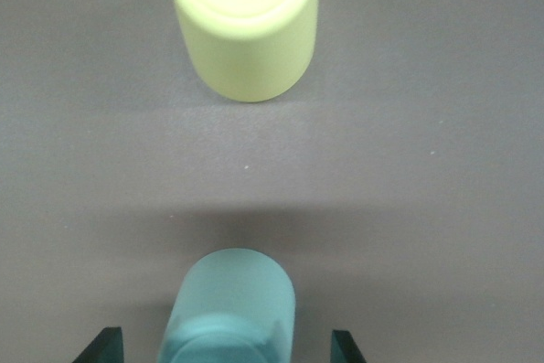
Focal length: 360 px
Question: What's the lateral misalignment of the light blue cup relative to the jaws?
Answer: Left by 0.1 cm

Question: Give the depth of the light blue cup relative to the camera.
Answer: About 13.9 cm

